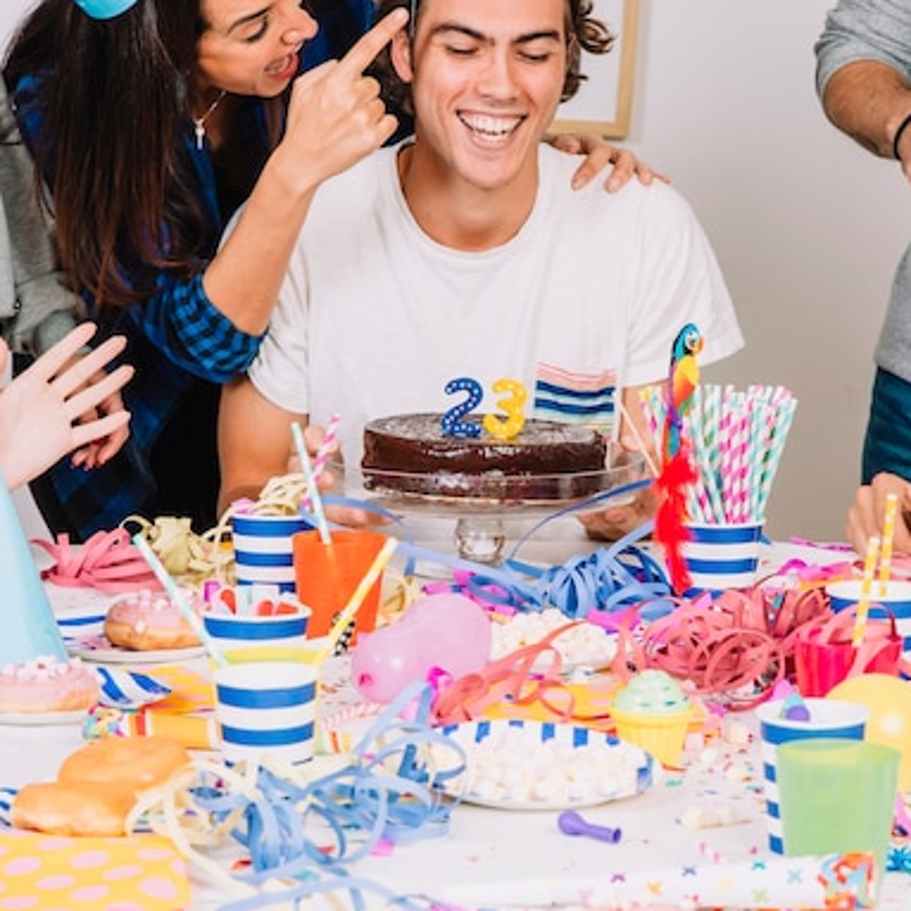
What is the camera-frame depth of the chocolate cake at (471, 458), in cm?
193.4
